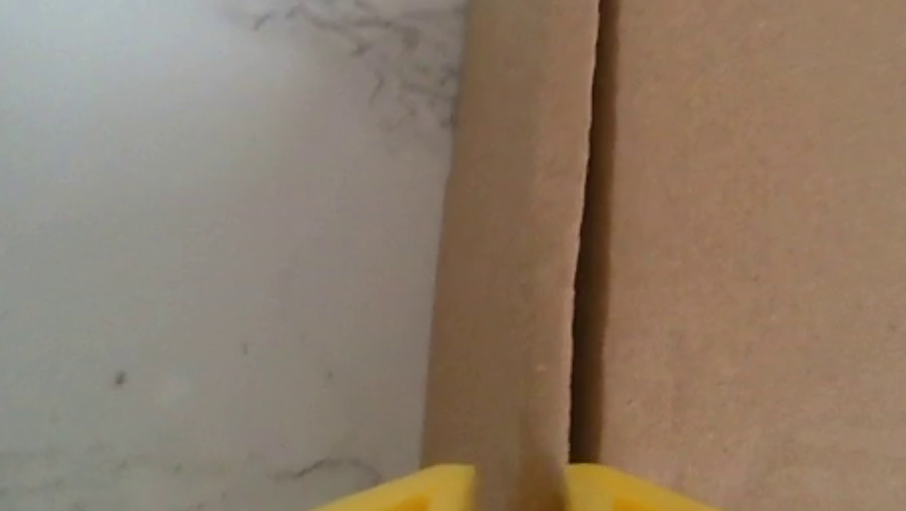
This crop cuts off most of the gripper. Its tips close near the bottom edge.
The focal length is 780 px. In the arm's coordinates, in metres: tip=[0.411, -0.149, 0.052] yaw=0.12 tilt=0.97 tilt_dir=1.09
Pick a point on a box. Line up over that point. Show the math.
Box: pixel (797, 233)
Going straight down, the gripper lands at: (521, 507)
Gap right in the picture ~ 0.049 m
Gap up in the picture ~ 0.041 m
Picture right, in the arm's axes = (cos(yaw), sin(yaw)) = (cos(0.12), sin(0.12)) = (0.993, 0.120)
Picture up, in the arm's axes = (-sin(yaw), cos(yaw)) = (-0.120, 0.993)
Move = gap right * picture right + gap up * picture up = 0.049 * (0.993, 0.120) + 0.041 * (-0.120, 0.993) = (0.044, 0.047) m
Target = tip + move = (0.411, -0.149) + (0.044, 0.047) = (0.455, -0.102) m
Distance to move = sqrt(0.044**2 + 0.047**2) = 0.064 m
Already lined up (within 0.02 m)? 0.064 >= 0.02, so no
